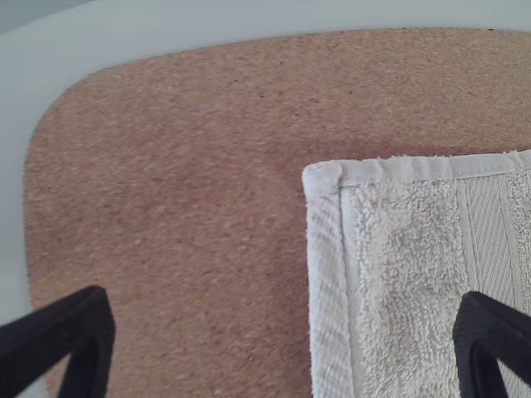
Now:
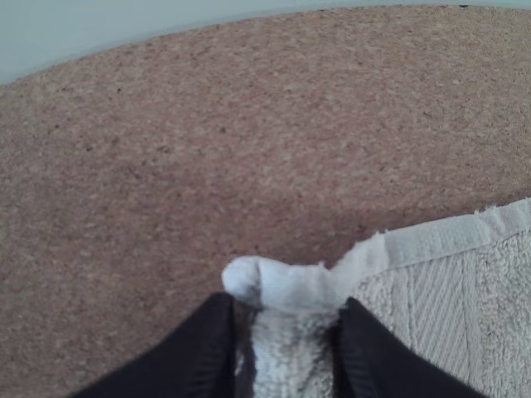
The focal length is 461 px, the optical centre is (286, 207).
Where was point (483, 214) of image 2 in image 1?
[508, 154]
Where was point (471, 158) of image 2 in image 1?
[499, 121]
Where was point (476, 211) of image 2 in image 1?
[504, 152]
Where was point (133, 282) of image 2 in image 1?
[294, 178]
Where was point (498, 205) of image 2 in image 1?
[518, 150]
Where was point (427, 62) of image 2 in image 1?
[469, 62]
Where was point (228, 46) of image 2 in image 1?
[349, 44]
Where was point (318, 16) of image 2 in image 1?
[402, 31]
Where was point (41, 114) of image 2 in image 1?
[224, 71]
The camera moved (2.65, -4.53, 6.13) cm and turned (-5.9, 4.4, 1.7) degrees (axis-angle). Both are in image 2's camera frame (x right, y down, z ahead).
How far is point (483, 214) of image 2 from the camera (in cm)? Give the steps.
In image 1: (508, 154)
Lens distortion: too large to triangulate
Depth by eye ≈ 11.7 cm
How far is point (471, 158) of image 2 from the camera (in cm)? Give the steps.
In image 1: (499, 121)
Lens distortion: too large to triangulate
Depth by eye ≈ 12.1 cm
